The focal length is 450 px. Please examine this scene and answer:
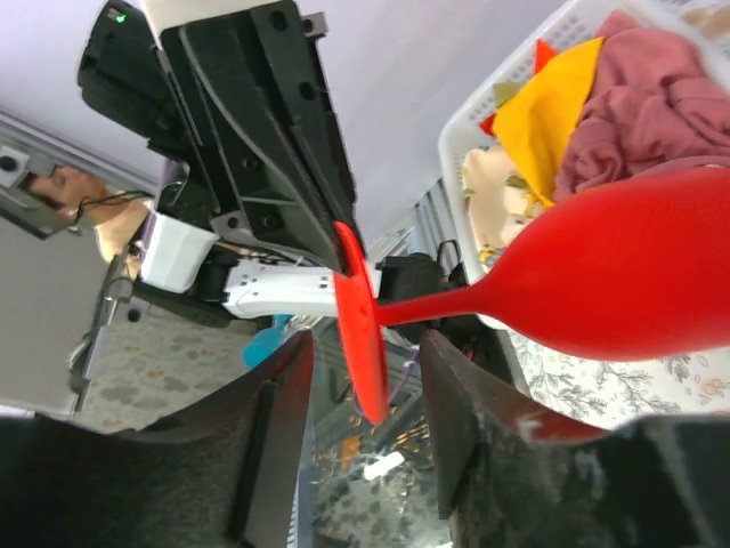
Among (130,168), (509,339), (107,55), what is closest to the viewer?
(107,55)

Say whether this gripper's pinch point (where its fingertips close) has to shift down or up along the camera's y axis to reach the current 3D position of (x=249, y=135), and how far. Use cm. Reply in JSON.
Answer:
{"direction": "up", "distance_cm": 7.8}

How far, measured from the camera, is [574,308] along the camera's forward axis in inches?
6.28

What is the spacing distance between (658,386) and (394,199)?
52.5 cm

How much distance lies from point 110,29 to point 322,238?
0.593ft

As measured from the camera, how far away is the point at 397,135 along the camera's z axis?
709mm

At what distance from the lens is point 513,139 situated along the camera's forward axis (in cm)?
47.9

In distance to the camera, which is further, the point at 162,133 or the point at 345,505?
the point at 345,505

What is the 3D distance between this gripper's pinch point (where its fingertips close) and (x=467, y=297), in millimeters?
49

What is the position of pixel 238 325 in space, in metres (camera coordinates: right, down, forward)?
(-0.765, 0.275, 2.626)

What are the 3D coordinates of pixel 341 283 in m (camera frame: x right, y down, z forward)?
(-0.012, 0.002, 0.188)

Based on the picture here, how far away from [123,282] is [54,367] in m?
1.51

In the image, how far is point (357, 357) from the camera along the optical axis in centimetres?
17.6

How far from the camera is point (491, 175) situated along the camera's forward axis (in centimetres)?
53.5

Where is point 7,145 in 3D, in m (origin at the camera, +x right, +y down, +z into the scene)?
(-0.524, -0.193, 0.639)

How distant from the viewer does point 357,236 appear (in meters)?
0.17

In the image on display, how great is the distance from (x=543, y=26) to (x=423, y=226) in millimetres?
338

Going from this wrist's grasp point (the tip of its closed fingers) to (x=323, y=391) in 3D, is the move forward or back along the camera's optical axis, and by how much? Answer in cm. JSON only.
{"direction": "back", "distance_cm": 5.8}

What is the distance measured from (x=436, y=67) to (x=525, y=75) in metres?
0.14

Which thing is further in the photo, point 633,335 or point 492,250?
point 492,250

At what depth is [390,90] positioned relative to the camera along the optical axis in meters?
0.66

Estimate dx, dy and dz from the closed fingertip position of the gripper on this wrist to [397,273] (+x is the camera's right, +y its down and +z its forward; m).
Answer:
(0.032, -0.025, 0.348)

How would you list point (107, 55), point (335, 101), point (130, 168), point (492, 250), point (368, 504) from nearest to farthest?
point (107, 55) < point (492, 250) < point (368, 504) < point (335, 101) < point (130, 168)

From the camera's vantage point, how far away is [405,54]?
2.040 ft

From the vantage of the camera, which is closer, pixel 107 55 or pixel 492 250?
pixel 107 55

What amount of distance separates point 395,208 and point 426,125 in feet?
0.54

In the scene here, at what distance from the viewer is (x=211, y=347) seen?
7.927ft
